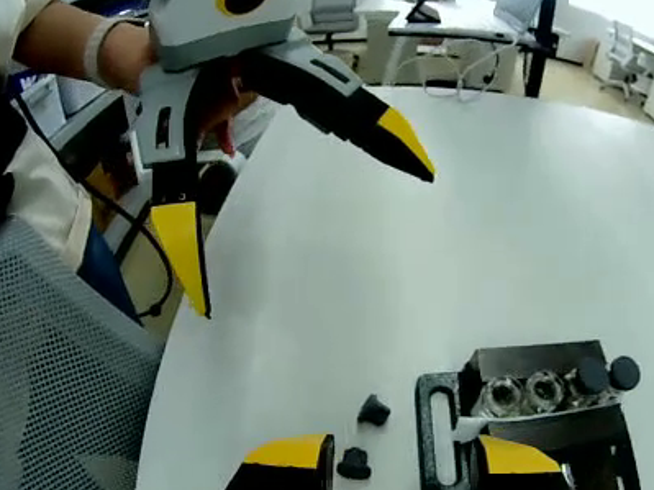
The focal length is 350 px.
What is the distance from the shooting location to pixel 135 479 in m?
0.197

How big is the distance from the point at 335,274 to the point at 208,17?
19.7 centimetres

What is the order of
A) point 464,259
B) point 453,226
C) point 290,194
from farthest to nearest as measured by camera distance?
point 290,194 → point 453,226 → point 464,259

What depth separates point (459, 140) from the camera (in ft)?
1.300

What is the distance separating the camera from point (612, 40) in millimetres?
2251

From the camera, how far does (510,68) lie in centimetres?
192.8

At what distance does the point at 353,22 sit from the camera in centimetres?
280.6

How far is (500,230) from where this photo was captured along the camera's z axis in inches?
10.90

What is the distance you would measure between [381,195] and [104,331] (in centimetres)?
26.9

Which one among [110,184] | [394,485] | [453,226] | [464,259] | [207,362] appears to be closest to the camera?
[394,485]

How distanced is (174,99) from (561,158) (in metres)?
0.424

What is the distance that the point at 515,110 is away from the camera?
1.519 feet

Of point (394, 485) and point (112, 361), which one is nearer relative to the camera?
point (394, 485)

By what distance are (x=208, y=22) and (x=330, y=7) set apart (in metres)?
3.395

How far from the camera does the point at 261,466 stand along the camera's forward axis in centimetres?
7.9

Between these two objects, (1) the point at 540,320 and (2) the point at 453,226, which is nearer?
(1) the point at 540,320

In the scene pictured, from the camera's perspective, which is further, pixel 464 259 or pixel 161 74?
pixel 464 259

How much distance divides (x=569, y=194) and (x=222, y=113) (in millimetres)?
341

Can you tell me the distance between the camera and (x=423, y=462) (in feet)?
0.508

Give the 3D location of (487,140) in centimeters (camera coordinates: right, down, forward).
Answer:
(19.8, -13.8, 39.5)

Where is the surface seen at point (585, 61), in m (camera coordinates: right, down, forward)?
(2.882, -2.299, 2.838)

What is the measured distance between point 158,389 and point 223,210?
0.618 ft

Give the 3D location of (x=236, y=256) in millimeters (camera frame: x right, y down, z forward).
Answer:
(-78, 9, 293)
